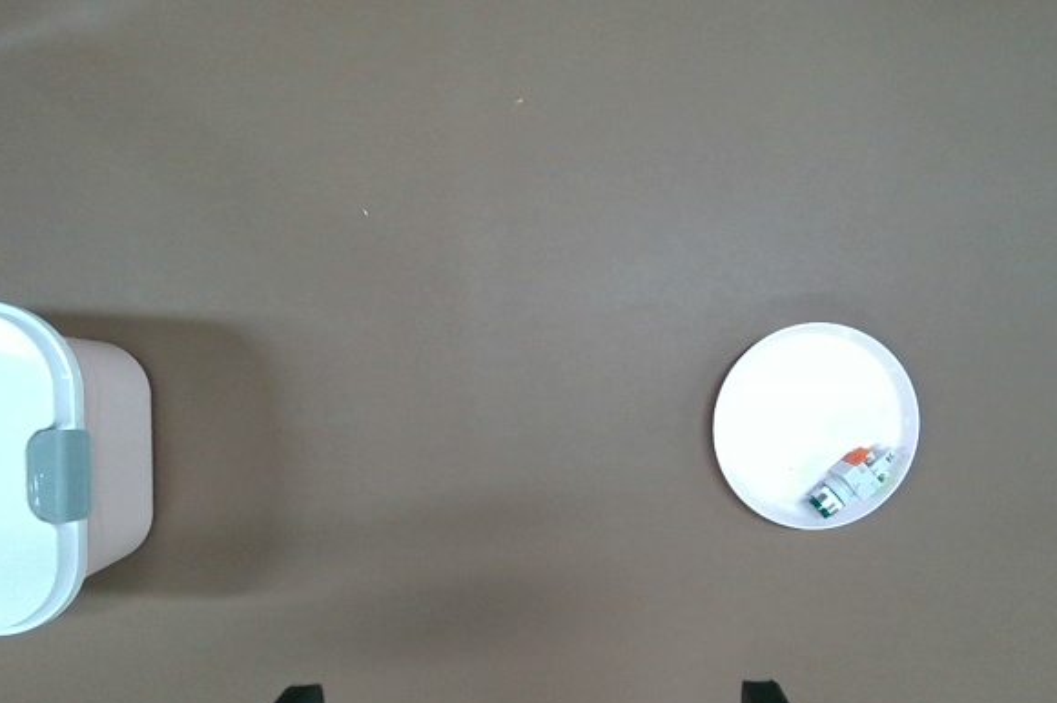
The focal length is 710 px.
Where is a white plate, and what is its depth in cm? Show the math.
Pixel: (817, 390)
Opposite edges: (770, 518), (862, 334)
Size in pixels = √((862 - 770)² + (518 - 334)²) = 206 px
Actual size ≈ 18.4 cm
Depth = focal length · actual size / size in pixels = 710 · 18.4 / 206 = 63.4 cm
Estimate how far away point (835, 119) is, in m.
0.618
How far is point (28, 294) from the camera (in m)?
0.628
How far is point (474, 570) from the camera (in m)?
0.654
